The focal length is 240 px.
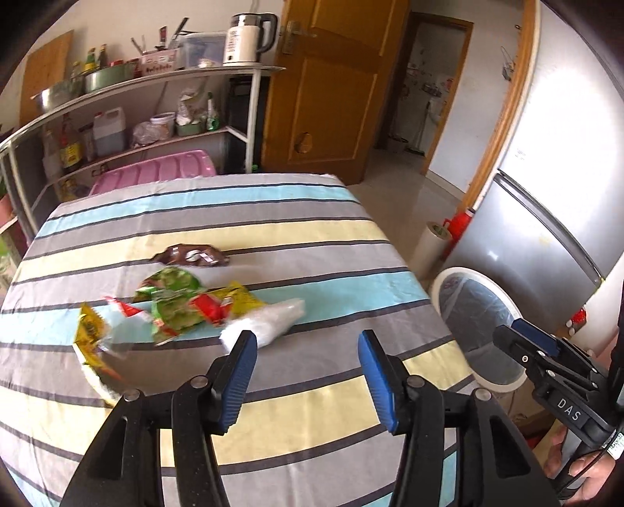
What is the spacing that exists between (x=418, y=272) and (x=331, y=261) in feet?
2.895

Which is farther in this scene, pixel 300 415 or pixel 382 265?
pixel 382 265

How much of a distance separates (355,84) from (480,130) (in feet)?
4.826

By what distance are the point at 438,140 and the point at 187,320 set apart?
2.683 metres

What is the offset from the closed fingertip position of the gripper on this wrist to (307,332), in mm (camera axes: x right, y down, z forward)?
(-1, 17, 72)

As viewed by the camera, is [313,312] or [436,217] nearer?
[313,312]

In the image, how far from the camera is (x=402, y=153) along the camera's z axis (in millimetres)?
2756

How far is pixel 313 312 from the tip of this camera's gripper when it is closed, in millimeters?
88

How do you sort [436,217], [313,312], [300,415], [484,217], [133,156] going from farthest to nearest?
[436,217], [133,156], [484,217], [313,312], [300,415]

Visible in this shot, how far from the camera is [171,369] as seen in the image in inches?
6.09

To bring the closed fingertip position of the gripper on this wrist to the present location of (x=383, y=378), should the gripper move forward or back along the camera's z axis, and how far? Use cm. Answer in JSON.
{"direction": "back", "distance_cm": 5.0}

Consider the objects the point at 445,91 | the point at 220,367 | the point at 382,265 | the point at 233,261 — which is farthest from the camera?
the point at 445,91

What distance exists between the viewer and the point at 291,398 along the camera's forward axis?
0.527ft

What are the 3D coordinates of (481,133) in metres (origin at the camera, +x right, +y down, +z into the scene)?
(1.617, -1.305, 1.521)

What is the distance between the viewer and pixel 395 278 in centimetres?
26.9

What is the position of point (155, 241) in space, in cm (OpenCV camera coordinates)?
(-18.5, -3.8, 24.4)

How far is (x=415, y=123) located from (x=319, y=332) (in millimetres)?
3750

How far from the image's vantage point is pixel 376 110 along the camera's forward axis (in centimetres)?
122.5

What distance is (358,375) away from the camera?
181mm

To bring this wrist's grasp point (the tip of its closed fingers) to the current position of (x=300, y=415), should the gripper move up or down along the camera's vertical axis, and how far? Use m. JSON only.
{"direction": "down", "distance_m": 0.069}

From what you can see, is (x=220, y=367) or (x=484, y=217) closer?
(x=220, y=367)

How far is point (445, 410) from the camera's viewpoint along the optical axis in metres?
0.064

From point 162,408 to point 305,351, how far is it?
0.450ft

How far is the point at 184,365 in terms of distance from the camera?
160 millimetres

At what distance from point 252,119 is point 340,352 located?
94.6 centimetres

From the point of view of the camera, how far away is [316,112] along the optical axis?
1.038 meters

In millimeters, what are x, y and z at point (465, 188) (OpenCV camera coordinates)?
(1574, -845, 1937)
